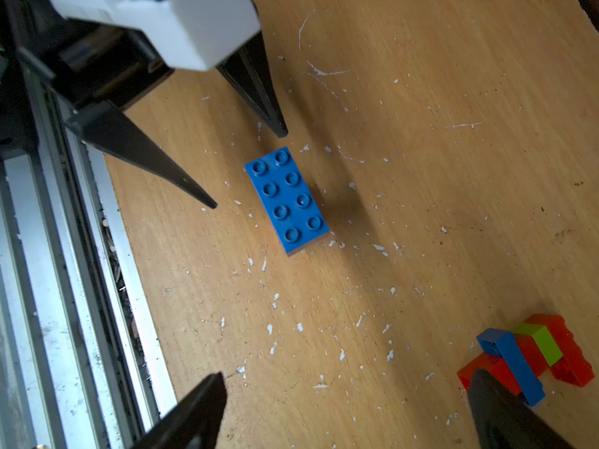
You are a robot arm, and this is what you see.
- how far sideways is the blue brick seen at (283, 192) from the tool tip
No need to be exact.
- Left: 4 cm.
- gap between jaw tips and the lime green brick seen at (527, 329)? No need to be exact.
- 27 cm.
- How far ahead of the fingertips is the blue brick seen at (283, 192), measured along the gripper's pointing direction? No need to be exact.
- 11 cm.
- how far up or down should you move the gripper, in its own frame, to line up on the blue brick seen at (283, 192)? No need to be exact.
- Up: 3 cm.
